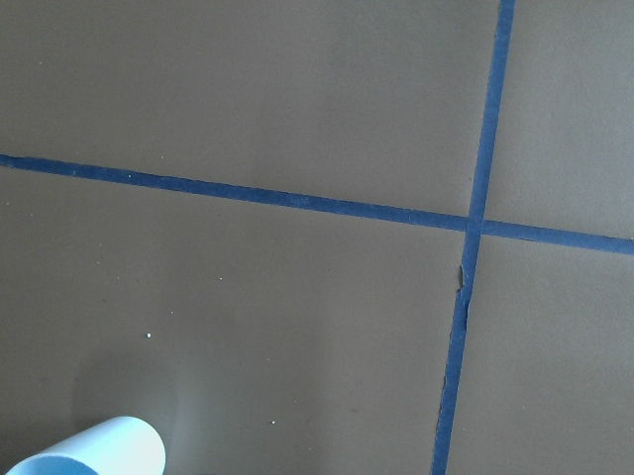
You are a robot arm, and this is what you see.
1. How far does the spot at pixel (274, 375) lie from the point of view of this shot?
12.6 inches
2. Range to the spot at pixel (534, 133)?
12.3 inches
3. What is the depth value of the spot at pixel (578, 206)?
12.2 inches
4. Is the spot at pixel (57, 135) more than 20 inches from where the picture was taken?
no
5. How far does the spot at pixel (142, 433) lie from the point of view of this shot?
12.2 inches
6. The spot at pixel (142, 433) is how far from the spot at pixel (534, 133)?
13.2 inches
